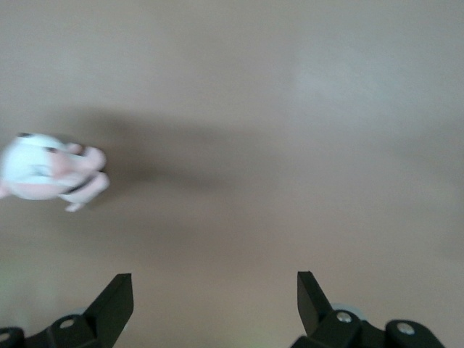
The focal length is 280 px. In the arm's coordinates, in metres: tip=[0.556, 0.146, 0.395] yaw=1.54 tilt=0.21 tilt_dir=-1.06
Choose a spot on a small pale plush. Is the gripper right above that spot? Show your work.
Small pale plush: at (50, 170)
Going straight down, the gripper lands at: (262, 161)
Error right in the image ≈ -0.338 m
Error up in the image ≈ 0.005 m (measured parallel to the ground, though from here the point appears below the landing spot)
Image right, in the arm's axes = (cos(yaw), sin(yaw)) = (cos(1.54), sin(1.54)) = (0.031, 1.000)
Image up, in the arm's axes = (-sin(yaw), cos(yaw)) = (-1.000, 0.031)
Move = error right × image right + error up × image up = -0.338 × (0.031, 1.000) + 0.005 × (-1.000, 0.031) = (-0.015, -0.338) m
New position = tip + move = (0.556, 0.146) + (-0.015, -0.338) = (0.541, -0.192) m
Length of the move = √((-0.015)² + (-0.338)²) = 0.338 m
Lined up (within 0.02 m)? 0.338 ≥ 0.02, so no
